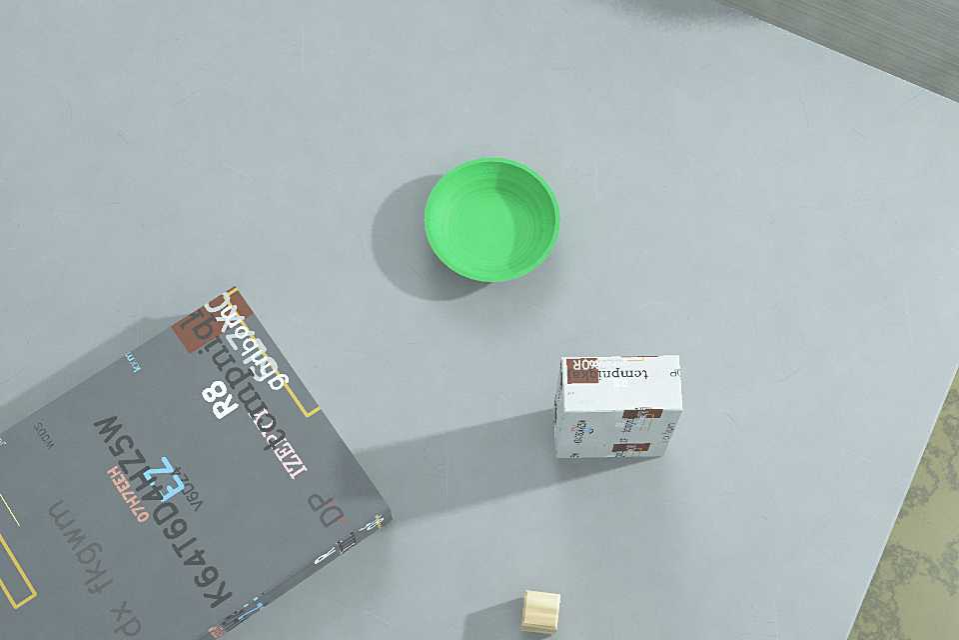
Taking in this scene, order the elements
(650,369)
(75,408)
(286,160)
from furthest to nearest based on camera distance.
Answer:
(286,160) > (75,408) > (650,369)

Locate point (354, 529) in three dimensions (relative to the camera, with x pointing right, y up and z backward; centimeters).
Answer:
(-7.3, -12.1, -93.0)

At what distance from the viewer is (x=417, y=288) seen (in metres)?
1.01

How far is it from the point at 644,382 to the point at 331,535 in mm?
202

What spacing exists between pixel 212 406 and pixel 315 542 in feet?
0.34

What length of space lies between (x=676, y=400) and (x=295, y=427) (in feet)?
0.75

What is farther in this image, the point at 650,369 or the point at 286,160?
the point at 286,160

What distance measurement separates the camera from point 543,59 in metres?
1.07

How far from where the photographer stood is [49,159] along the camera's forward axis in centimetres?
104.4

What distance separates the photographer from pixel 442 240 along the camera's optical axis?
39.93 inches

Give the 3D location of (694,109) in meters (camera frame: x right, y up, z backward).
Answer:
(0.142, 0.139, -1.058)

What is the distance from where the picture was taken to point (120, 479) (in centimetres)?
94.0

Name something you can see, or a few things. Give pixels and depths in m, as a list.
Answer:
- box [616,406]: 0.887 m

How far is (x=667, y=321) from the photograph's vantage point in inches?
39.63

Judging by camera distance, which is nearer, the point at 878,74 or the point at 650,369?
the point at 650,369

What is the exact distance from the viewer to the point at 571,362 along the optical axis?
35.26 inches

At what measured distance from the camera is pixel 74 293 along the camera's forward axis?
3.318ft

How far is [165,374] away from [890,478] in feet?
1.45
